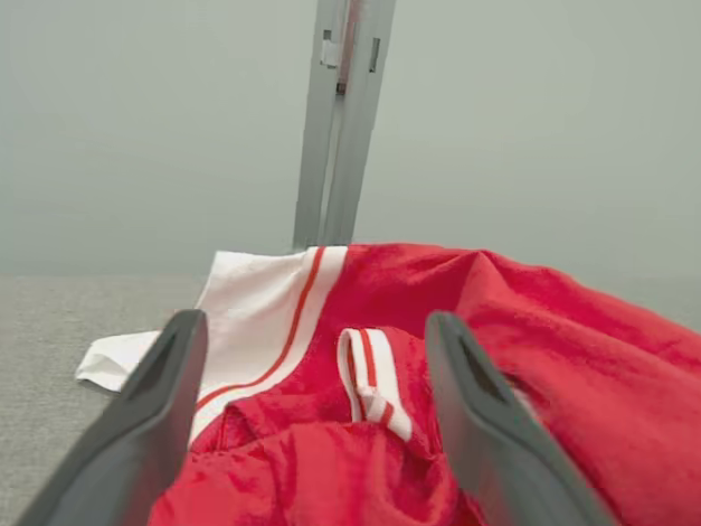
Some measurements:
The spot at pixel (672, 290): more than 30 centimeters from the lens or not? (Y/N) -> Y.
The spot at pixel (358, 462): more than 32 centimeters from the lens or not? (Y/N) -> N.
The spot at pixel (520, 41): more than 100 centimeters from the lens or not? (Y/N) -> N.
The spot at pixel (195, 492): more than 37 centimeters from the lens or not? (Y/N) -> N.
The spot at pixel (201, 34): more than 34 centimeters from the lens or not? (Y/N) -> Y.
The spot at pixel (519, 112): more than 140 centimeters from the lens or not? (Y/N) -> N.
